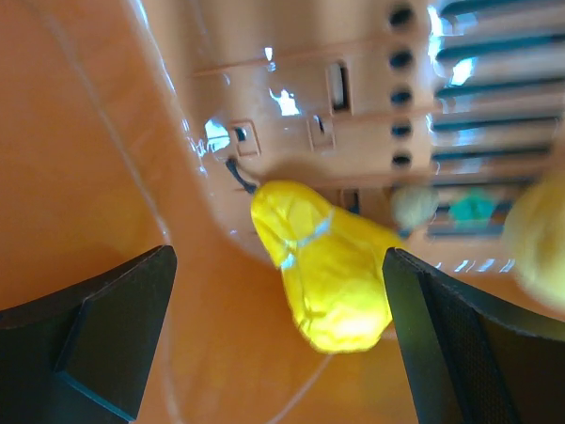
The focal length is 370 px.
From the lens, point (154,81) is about 16.0 cm away.
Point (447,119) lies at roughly 15.4 cm from the camera.
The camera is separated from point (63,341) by 7.6 cm.
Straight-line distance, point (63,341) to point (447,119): 15.4 cm.
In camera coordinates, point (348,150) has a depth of 17.1 cm.
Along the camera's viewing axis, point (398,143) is 16.4 cm out.
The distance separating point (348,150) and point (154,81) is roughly 9.2 cm.
